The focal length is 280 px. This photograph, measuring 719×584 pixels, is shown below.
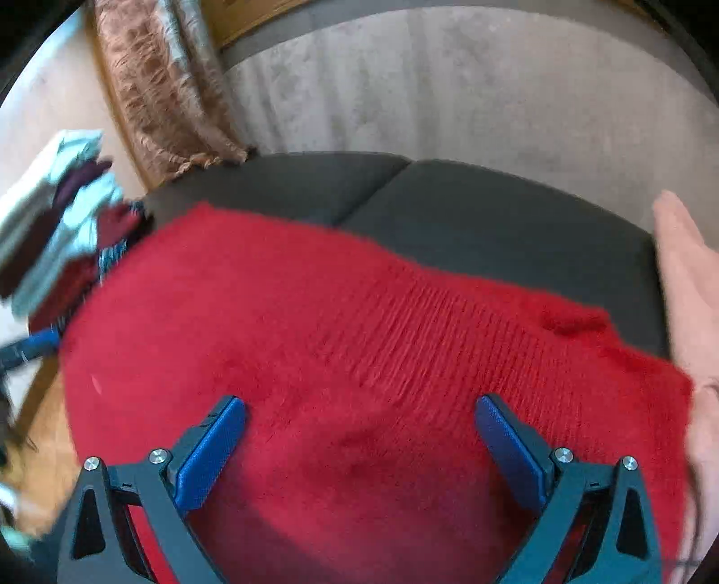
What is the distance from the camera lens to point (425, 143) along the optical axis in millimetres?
355

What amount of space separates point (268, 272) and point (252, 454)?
125mm

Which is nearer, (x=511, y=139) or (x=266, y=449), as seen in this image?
(x=266, y=449)

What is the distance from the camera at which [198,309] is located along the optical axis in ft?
0.57

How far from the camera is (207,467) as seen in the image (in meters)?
0.07

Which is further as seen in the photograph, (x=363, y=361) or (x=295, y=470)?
(x=363, y=361)

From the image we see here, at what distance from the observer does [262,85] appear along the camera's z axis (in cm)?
39.4

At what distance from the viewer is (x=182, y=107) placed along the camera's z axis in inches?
15.30

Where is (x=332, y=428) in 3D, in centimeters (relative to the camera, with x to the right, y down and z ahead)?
(-1.2, 4.8, 10.7)

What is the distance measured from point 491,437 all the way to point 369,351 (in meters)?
0.07

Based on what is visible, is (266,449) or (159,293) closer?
(266,449)

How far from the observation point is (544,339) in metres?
0.12

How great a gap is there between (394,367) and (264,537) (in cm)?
9.5

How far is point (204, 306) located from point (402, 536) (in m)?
0.18

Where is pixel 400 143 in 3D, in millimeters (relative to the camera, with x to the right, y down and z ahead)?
(60, -270, 379)

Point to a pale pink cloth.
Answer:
(687, 292)

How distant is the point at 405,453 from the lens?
0.323 feet

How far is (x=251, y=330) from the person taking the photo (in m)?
0.15
